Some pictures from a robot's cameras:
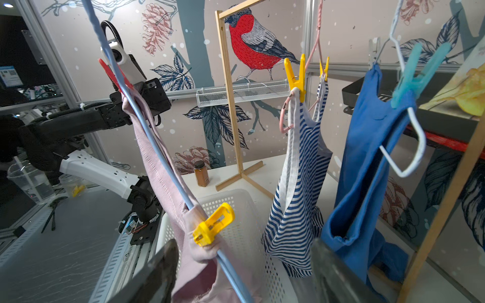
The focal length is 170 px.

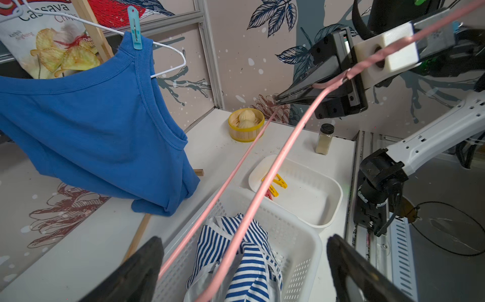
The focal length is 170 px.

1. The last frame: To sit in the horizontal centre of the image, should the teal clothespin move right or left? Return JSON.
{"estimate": "right"}
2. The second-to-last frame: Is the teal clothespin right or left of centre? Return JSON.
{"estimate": "right"}
